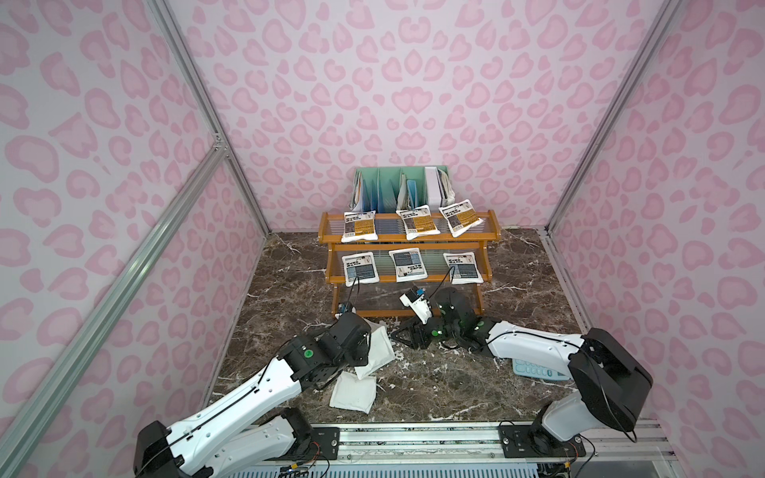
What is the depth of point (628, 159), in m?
0.869
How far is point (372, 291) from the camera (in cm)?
104.2
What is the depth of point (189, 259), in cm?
83.4
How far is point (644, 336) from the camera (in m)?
0.829
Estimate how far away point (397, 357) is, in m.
0.896
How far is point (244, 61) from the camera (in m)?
0.810
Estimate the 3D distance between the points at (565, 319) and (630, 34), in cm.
80.5
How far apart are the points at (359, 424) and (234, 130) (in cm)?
95.5
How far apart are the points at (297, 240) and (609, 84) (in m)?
1.156
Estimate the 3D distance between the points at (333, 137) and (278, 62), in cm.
24.6
